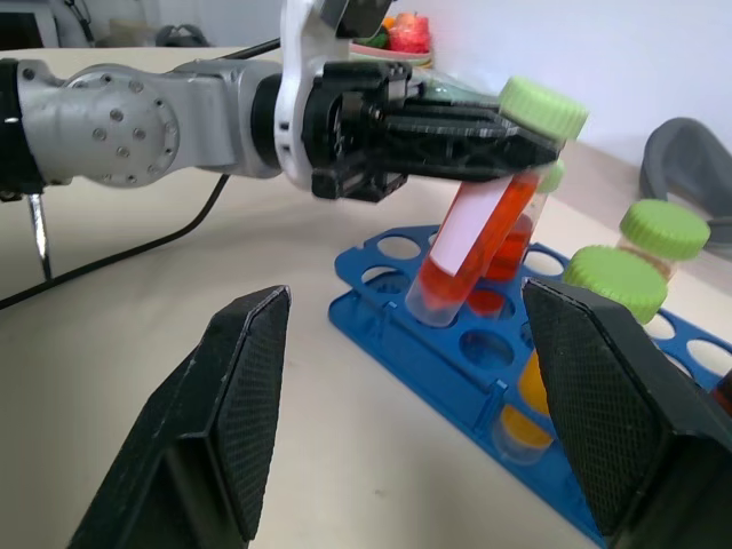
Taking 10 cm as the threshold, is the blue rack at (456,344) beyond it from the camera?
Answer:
yes
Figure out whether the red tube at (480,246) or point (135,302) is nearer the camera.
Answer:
the red tube at (480,246)
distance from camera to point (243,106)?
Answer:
22.5 cm
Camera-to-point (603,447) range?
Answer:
6.9 cm
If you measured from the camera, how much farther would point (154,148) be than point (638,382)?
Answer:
15.7 cm
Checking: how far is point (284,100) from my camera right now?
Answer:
20.0 cm
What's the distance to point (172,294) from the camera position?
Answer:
28.9 cm
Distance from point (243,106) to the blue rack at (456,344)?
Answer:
16.0 cm
